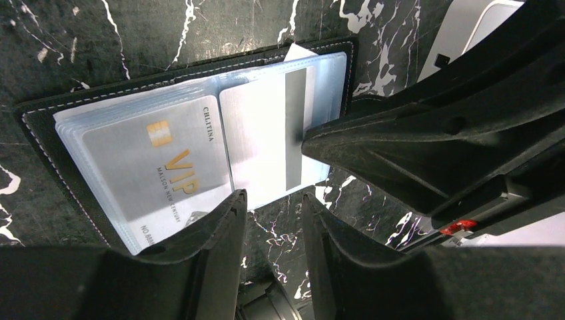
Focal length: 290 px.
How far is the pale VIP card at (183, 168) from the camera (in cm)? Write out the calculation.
Actual size ≈ 5.6 cm
Endpoints: (105, 192), (226, 155)
Apparent size = sqrt((226 - 105)^2 + (192 - 155)^2) = 127 px
Distance from the camera = focal length * actual size / apparent size = 290 * 5.6 / 127 = 12.8 cm
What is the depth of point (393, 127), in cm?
13.3
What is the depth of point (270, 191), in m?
0.186
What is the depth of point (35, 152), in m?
0.115
